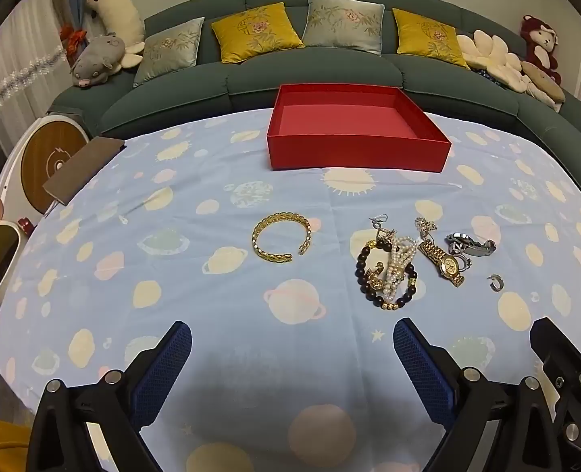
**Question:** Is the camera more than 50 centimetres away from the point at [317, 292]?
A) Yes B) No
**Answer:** B

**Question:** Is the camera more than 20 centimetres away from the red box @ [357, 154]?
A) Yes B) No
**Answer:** A

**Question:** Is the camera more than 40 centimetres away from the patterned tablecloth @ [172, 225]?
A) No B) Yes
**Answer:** A

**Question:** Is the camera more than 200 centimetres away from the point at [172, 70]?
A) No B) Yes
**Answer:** A

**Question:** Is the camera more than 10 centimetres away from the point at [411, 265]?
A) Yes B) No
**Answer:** A

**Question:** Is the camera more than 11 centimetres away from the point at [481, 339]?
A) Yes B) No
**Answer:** A

